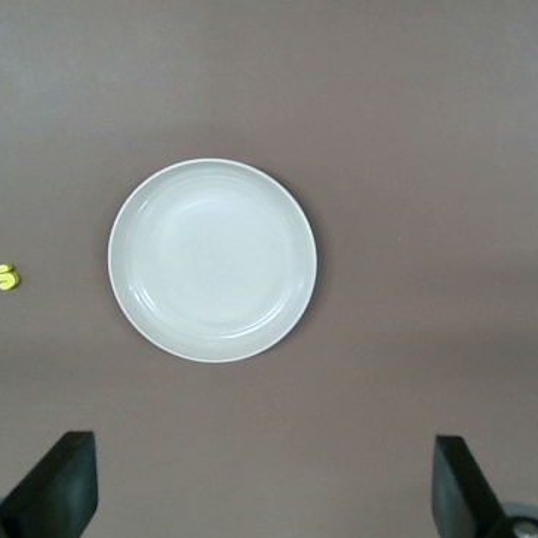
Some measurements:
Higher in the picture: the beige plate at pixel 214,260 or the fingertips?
The beige plate at pixel 214,260
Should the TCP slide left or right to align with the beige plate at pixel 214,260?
Left
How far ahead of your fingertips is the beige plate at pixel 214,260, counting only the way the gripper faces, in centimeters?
40.3 centimeters
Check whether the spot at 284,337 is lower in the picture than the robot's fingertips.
No
